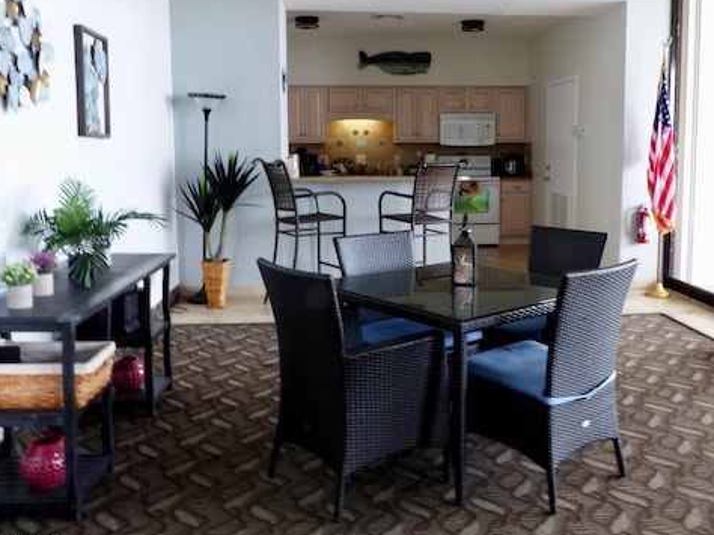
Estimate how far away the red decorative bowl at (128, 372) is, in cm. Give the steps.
Edges: (128, 355), (128, 393)
Real size ≈ 17.8 cm
Size in the image = 393 − 355 = 38 px
Focal length ≈ 670 px
Depth = focal length × real size ÷ size in the image = 670 × 17.8 ÷ 38 = 313.8 cm
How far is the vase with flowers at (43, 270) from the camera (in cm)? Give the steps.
Edges: (42, 250), (47, 296)
Real size ≈ 16.7 cm
Size in the image = √((47 − 42)² + (296 − 250)²) = 46 px
Depth = focal length × real size ÷ size in the image = 670 × 16.7 ÷ 46 = 243.2 cm
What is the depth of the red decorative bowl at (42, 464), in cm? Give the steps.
Edges: (43, 432), (43, 489)
Real size ≈ 19.3 cm
Size in the image = 489 − 432 = 57 px
Depth = focal length × real size ÷ size in the image = 670 × 19.3 ÷ 57 = 226.9 cm
